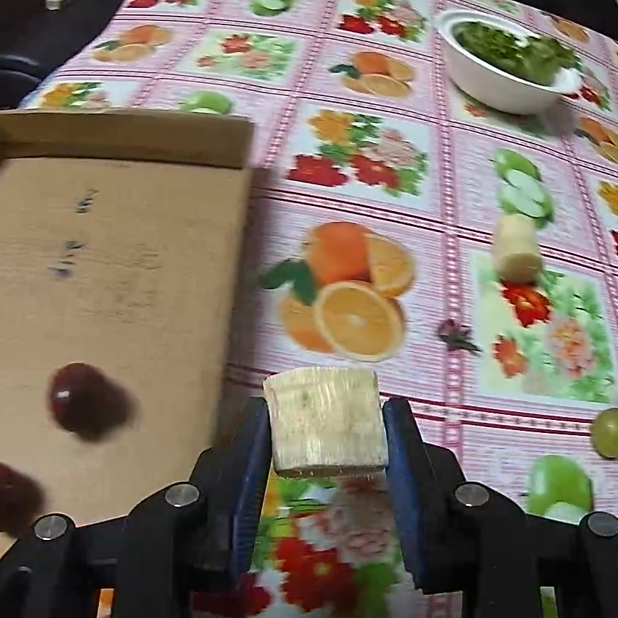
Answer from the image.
Q1. depth relative to the camera, the green grape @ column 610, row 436 vs the pale cut fruit chunk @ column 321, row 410: farther or closer?
A1. farther

Q2. To get the pale cut fruit chunk to the cardboard tray @ column 68, row 237, which way does it have to go in the frame: down or up?
A2. up

Q3. To get to the cardboard tray @ column 68, row 237, must the pale cut fruit chunk move right or left in the picture?
A3. left

Q4. For the green grape to reach the cardboard tray @ column 68, row 237, which vertical direction in the image does it need to move?
A4. up

Q5. If a person carried the pale cut fruit chunk to the cardboard tray @ column 68, row 237, would they be moving it farther from the camera or closer to the camera?
A5. farther

Q6. Determine if the green grape sits right or left of the cardboard tray @ column 68, row 237 in the picture.
A6. right

Q7. Can you tell me if the pale cut fruit chunk is too wide for a gripper that opens to 6 centimetres? (Y/N)
A7. N

